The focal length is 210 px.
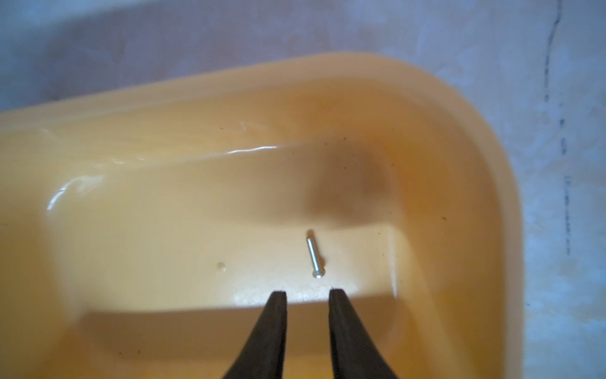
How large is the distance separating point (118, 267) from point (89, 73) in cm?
11.4

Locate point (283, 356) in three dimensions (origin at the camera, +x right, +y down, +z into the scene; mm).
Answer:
(-8, 62, 83)

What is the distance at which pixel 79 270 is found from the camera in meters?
0.14

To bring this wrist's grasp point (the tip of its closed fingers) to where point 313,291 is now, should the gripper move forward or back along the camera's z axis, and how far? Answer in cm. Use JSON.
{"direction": "forward", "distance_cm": 3.7}

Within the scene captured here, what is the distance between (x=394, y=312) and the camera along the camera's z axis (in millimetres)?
129

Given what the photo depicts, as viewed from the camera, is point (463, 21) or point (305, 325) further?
point (305, 325)

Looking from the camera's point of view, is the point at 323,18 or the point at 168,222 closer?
the point at 323,18

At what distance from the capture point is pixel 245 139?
118 millimetres

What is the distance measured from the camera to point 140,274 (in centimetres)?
14.1

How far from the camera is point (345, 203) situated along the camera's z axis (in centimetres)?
12.3

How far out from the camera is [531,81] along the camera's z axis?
10.9 cm

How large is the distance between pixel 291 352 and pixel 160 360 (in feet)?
0.31

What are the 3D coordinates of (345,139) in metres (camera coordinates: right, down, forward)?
(0.022, -0.024, 0.116)

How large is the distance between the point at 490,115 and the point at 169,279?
0.690 feet

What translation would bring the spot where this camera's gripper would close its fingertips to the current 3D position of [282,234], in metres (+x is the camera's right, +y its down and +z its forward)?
(-0.014, -0.024, 0.033)

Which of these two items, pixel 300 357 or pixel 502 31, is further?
pixel 300 357

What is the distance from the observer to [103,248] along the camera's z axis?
5.49 inches

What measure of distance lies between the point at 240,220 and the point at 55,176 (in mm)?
114

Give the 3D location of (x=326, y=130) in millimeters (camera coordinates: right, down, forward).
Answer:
(12, -29, 115)

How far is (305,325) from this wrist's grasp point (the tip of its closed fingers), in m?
0.05

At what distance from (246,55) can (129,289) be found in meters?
0.16

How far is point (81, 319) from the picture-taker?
14.9 centimetres

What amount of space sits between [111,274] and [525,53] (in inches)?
10.66

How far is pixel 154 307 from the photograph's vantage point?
0.14 metres

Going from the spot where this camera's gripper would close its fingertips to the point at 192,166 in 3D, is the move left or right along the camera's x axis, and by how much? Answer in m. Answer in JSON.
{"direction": "left", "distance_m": 0.067}
